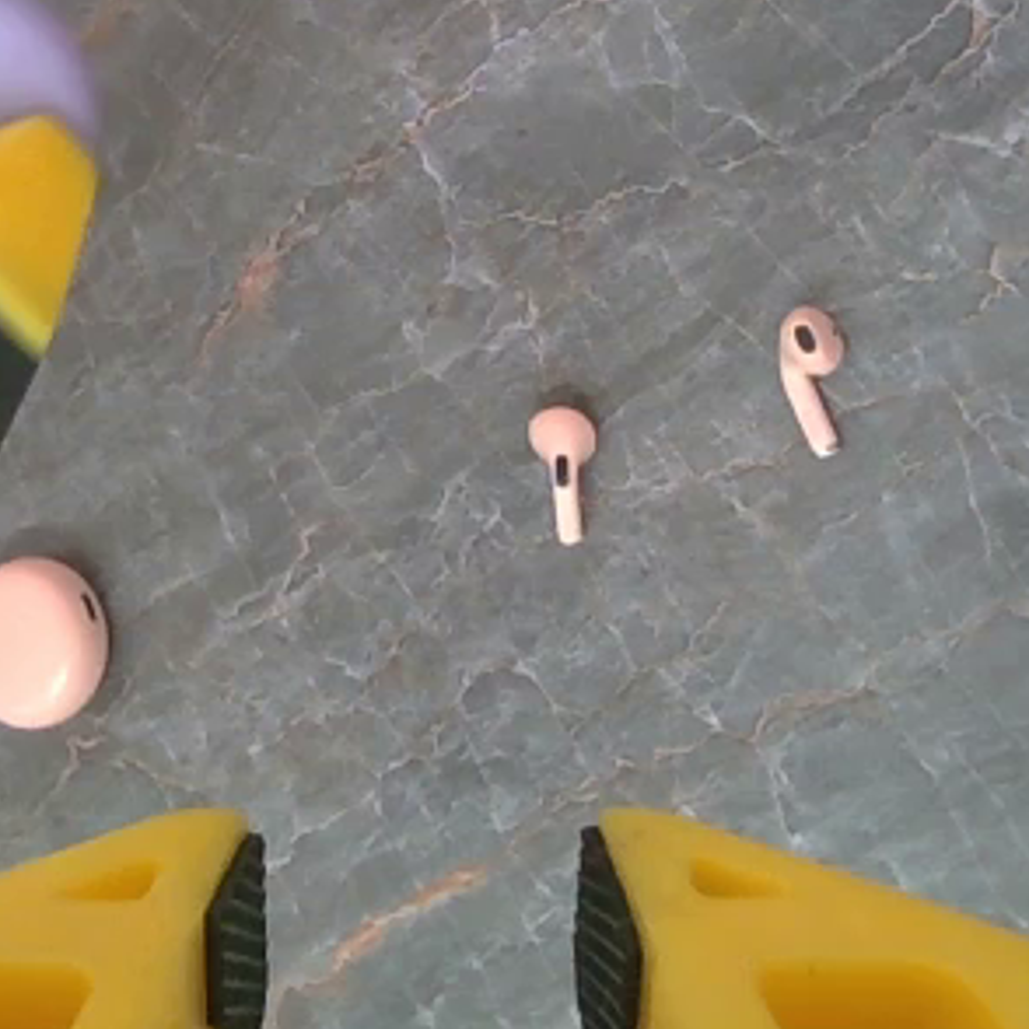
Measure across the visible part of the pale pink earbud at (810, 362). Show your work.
Real size ≈ 3.1 cm
Endpoints: (810, 309), (810, 446)
Size in the image = 446 − 309 = 137 px
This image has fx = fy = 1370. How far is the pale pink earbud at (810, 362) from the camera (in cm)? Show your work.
Distance from the camera = focal length × real size ÷ size in the image = 1370 × 3.1 ÷ 137 = 31.0 cm
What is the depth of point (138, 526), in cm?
40.1
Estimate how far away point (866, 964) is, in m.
0.070
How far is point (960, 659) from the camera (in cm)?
29.0
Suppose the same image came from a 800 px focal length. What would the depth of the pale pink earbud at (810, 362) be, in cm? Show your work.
Distance from the camera = focal length × real size ÷ size in the image = 800 × 3.1 ÷ 137 = 18.1 cm
